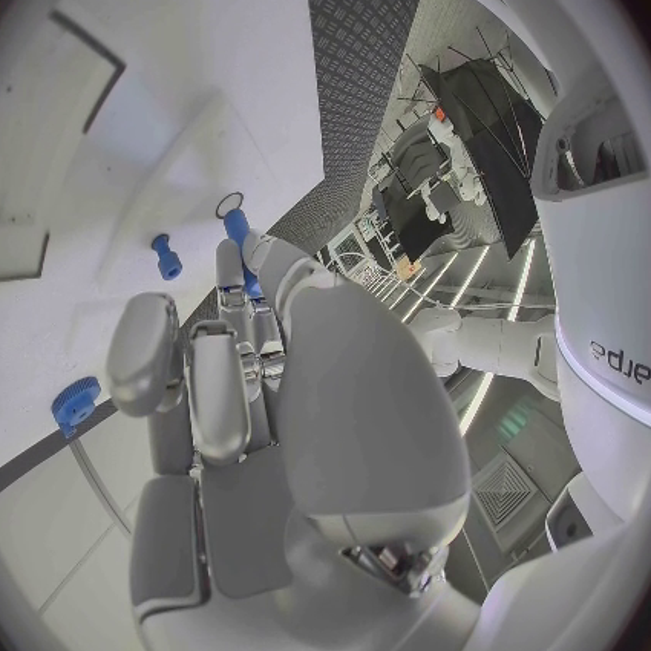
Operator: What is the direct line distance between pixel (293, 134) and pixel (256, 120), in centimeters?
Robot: Roughly 3.8 centimeters
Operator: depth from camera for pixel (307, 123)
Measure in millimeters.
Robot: Roughly 117 millimeters
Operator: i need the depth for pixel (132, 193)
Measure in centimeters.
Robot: Roughly 5.8 centimeters
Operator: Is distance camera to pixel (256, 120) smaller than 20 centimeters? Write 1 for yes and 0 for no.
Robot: 1
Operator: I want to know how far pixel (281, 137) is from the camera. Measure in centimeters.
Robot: Roughly 11.1 centimeters
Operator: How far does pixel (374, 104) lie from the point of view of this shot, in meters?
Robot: Roughly 0.147 meters
